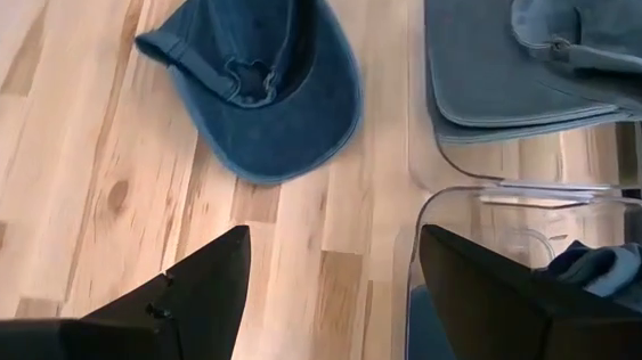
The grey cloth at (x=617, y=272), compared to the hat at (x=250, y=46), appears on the right side in the image.
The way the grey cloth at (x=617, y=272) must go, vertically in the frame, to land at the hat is up.
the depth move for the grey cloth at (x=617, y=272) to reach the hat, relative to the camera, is farther
